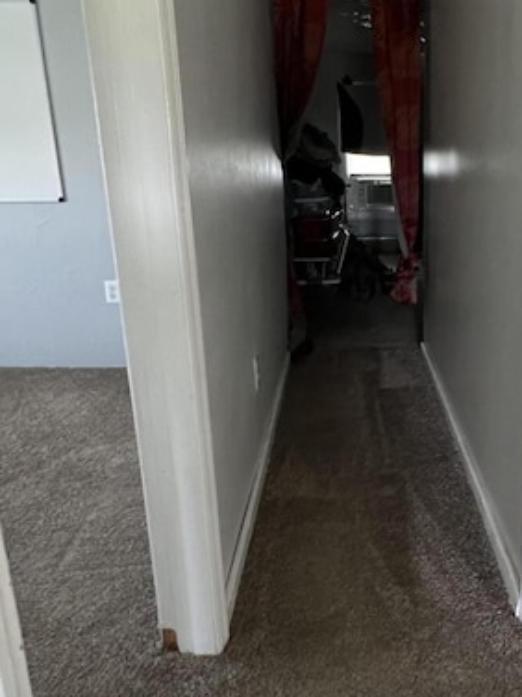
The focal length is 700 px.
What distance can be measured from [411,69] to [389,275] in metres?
2.32

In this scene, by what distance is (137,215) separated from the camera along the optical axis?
1.50 m

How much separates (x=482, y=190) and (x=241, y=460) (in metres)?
1.14

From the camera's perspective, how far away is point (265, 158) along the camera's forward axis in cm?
296

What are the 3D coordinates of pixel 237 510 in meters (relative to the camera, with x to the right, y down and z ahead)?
(-0.05, 0.47, 2.10)

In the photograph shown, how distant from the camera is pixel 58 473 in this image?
2824 mm

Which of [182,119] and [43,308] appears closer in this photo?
[182,119]

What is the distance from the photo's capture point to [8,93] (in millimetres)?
3596

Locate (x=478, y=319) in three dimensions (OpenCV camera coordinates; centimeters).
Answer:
(74, -10, 226)

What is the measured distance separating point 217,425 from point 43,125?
240 centimetres

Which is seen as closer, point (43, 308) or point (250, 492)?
point (250, 492)

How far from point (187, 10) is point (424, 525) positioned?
1619 mm

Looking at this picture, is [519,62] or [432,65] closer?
[519,62]

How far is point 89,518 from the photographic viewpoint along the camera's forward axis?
249cm

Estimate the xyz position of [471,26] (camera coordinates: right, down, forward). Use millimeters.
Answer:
(714, -1089, 2231)

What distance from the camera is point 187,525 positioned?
66.1 inches

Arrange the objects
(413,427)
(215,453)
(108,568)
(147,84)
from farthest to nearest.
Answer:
(413,427), (108,568), (215,453), (147,84)

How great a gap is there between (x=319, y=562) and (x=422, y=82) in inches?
99.5

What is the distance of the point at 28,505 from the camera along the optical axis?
2607 mm

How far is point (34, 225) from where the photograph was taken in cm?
381

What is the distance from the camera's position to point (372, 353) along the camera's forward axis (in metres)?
3.87

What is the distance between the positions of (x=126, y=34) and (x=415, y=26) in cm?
238

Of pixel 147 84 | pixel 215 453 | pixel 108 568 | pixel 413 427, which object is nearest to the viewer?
pixel 147 84
